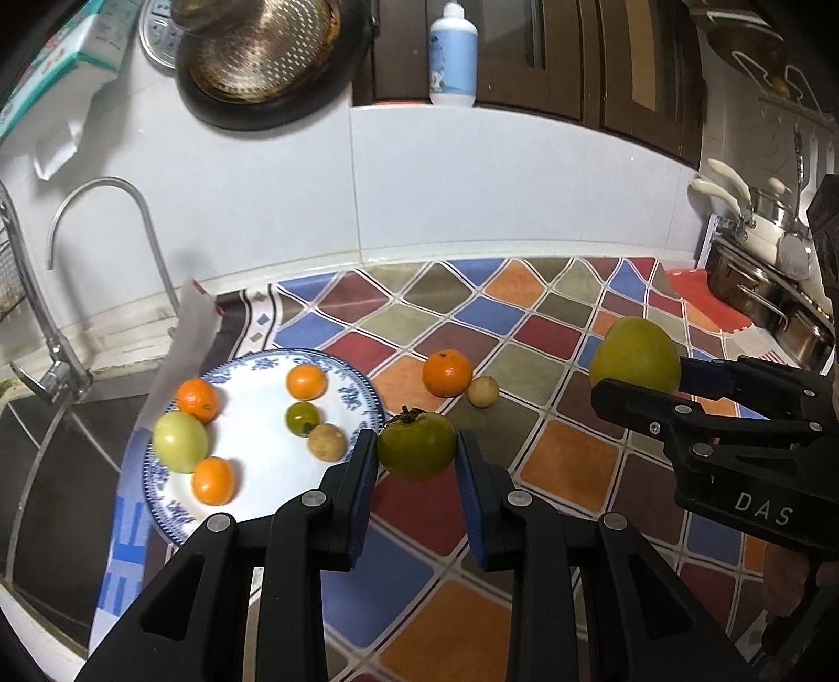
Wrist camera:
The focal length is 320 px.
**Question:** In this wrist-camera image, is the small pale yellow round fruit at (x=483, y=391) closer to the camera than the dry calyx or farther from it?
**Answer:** Farther.

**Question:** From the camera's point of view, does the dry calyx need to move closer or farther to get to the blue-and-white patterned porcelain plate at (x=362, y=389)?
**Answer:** Farther.

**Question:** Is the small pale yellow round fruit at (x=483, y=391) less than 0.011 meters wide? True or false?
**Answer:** False.

